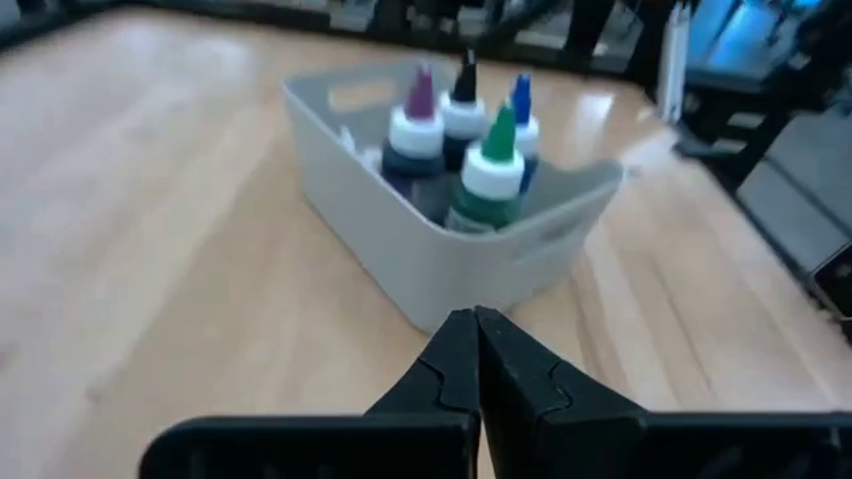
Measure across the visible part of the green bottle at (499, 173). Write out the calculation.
True span ≈ 2.7 cm
Endpoints: (465, 163), (520, 180)
Span in pixels = √((520 − 465)² + (180 − 163)²) = 58 px
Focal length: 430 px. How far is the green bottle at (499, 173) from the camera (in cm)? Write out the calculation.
Distance = focal length × true span ÷ span in pixels = 430 × 2.7 ÷ 58 = 20.0 cm
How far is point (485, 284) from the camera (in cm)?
22.0
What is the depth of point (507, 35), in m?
0.62
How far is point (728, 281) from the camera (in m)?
0.33
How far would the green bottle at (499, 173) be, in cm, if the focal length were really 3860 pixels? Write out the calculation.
Distance = focal length × true span ÷ span in pixels = 3860 × 2.7 ÷ 58 = 179.7 cm
